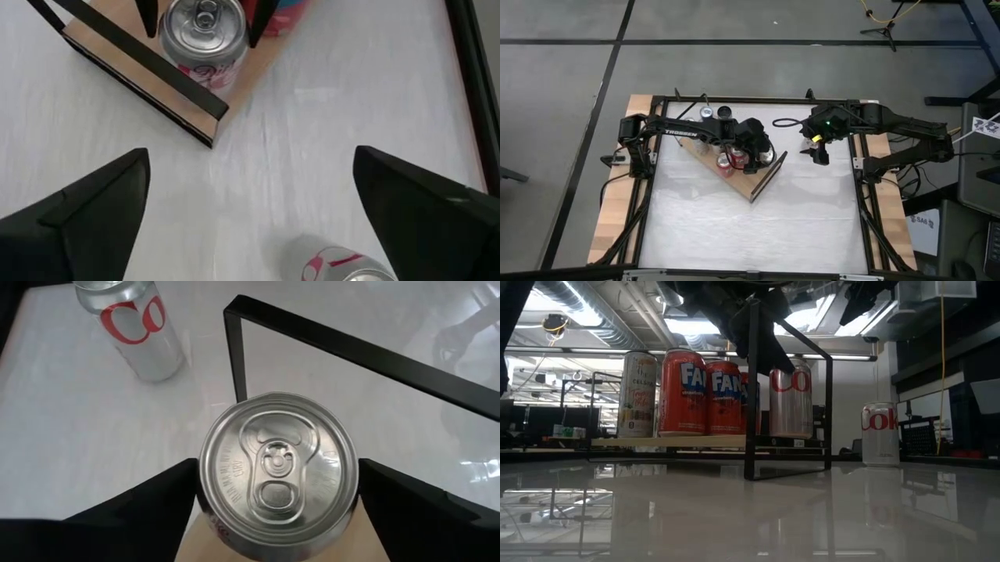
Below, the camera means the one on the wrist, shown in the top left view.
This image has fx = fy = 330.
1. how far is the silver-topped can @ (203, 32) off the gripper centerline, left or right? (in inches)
0.8 in to the left.
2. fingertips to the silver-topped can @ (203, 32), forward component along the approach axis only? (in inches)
5.2 in more.
